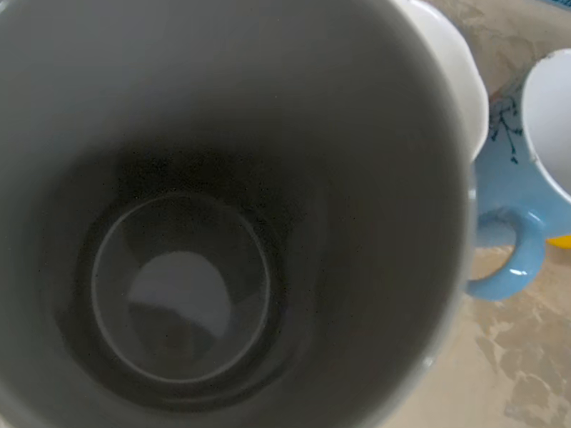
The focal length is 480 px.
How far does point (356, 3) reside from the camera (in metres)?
0.071

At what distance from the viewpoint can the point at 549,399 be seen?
1.089 feet

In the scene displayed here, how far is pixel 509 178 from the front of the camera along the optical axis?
0.789 feet

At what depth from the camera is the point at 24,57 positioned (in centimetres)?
6.6

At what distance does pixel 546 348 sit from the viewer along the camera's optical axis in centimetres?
34.3

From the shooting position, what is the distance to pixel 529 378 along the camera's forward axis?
0.330 metres

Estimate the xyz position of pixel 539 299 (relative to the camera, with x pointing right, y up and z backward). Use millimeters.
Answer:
(168, -57, -353)

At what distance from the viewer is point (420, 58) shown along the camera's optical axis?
0.229 ft

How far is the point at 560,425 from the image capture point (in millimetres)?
329

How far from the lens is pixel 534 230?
9.42 inches
